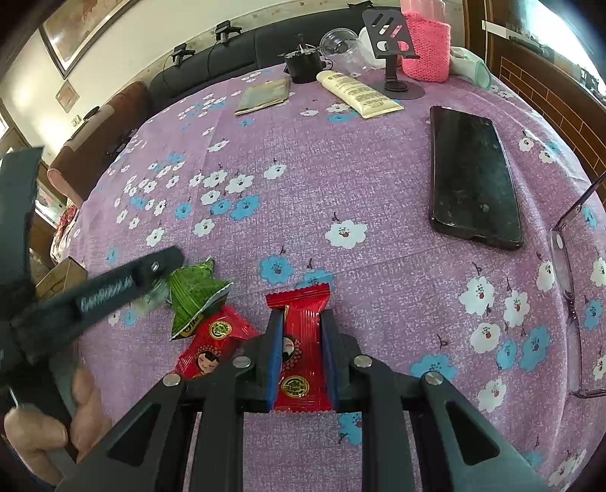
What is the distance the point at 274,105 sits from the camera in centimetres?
28.0

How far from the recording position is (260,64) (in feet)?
3.066

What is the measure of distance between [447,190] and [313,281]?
115 millimetres

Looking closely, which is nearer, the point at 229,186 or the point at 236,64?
the point at 229,186

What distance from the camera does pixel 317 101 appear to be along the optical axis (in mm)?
255

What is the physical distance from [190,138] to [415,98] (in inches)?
12.86

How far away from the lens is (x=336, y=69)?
29.7 cm

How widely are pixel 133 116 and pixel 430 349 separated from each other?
181.3 cm

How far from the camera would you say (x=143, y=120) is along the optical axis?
43.81 inches

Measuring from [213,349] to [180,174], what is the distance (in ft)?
0.740

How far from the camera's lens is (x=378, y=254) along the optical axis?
0.140m

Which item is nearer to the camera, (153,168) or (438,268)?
(438,268)

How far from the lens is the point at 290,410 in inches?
3.77

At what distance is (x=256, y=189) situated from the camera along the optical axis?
0.194 meters

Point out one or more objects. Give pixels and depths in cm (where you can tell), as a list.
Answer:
- pink knitted cup (425,45)
- black phone (474,178): 13.4 cm
- red candy bar (301,340): 10.8 cm
- cream tube (360,94): 21.6 cm
- green packet (192,296): 13.1 cm

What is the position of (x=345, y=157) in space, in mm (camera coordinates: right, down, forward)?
(38, -86, 188)

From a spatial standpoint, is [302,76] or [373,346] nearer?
[373,346]

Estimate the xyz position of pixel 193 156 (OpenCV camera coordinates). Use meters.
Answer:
(-0.142, -0.129, 0.260)
